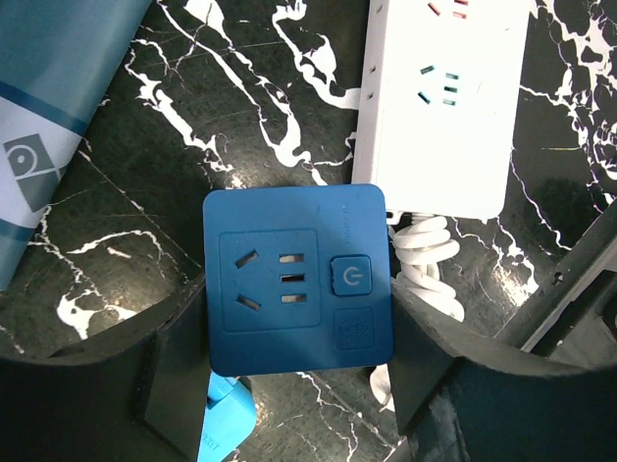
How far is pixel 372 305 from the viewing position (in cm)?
12.1

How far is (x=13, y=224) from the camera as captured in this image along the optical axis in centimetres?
15.5

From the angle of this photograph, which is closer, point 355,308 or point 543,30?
point 355,308

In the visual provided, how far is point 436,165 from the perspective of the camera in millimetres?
190

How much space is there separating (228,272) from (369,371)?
0.14 meters

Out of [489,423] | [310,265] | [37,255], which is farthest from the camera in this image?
[37,255]

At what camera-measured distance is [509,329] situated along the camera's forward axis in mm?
255

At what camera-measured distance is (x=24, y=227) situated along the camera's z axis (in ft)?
0.52

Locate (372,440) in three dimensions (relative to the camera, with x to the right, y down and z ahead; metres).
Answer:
(0.039, 0.129, 0.231)

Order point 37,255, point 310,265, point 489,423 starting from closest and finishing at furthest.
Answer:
point 489,423 < point 310,265 < point 37,255

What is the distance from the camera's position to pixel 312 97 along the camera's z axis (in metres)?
0.20

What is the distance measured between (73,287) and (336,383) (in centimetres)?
14.8

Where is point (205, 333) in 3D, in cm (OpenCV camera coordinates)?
(-3.2, 3.2, 11.9)

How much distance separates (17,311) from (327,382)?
0.16 m

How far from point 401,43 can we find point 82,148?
15.6 centimetres

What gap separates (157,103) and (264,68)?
0.06 meters

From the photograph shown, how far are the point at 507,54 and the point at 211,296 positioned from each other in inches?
7.41

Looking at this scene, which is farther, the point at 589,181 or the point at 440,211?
the point at 589,181

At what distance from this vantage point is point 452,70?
7.35 inches

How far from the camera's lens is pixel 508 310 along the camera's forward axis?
0.25m

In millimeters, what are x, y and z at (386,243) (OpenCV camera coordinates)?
(25, 4, 123)

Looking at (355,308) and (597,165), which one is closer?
(355,308)

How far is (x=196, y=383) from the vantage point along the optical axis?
4.36 inches
